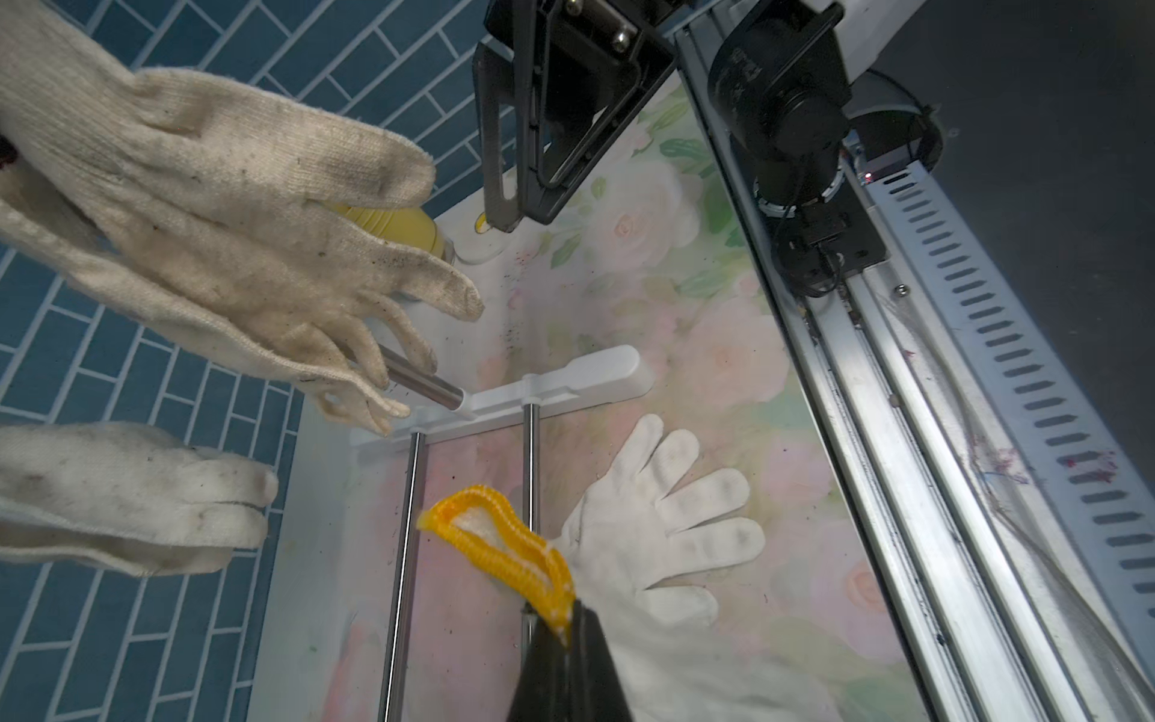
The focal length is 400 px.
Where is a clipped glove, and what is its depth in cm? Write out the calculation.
Location: (631, 539)
Endpoints: (597, 480), (724, 566)
Apparent size = sqrt((724 - 597)**2 + (566 - 480)**2) = 153 px
Real size ~ 12.1 cm
Distance from the camera = focal length * real size / apparent size = 400 * 12.1 / 153 = 31.6 cm
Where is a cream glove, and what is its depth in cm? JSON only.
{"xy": [198, 166], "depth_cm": 16.7}
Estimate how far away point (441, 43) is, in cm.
51.5
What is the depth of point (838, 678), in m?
0.258
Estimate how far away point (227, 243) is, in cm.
19.7
